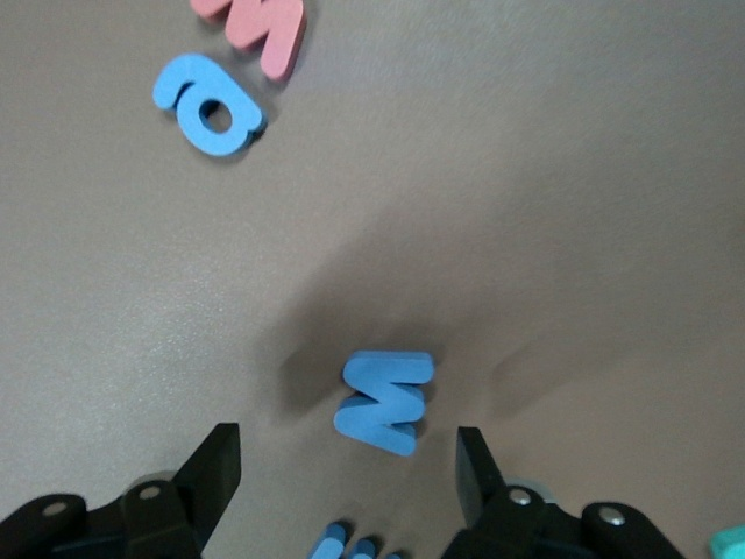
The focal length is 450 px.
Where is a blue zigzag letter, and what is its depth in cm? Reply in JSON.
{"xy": [378, 419], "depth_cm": 16.5}
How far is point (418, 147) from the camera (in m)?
0.150
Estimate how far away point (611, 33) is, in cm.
14.1
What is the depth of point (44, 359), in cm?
17.0
